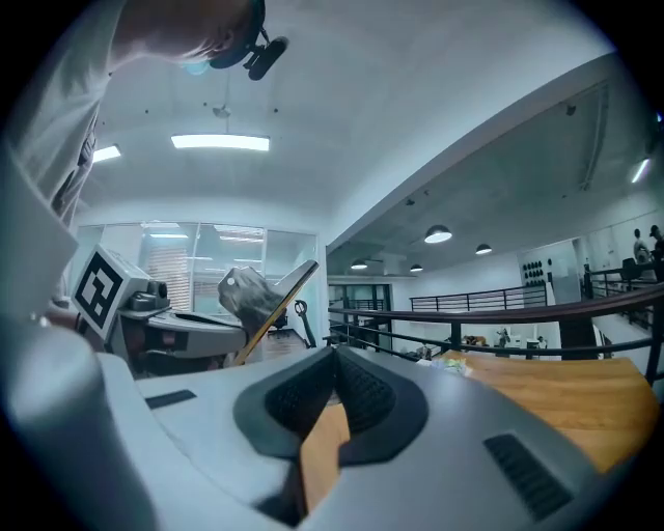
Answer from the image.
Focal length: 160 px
The camera is separated from pixel (x=372, y=244) by 617 cm.
The z-distance from the camera to pixel (x=257, y=358) is 210 cm.
Given pixel (x=255, y=202) and pixel (x=364, y=232), the farther one from the lens is pixel (x=364, y=232).
The distance from the camera to pixel (x=312, y=176) is 284 cm.
The distance between the lens and pixel (x=301, y=169) is 267 cm.
From where the picture was taken, pixel (x=340, y=191) is about 249 cm away.
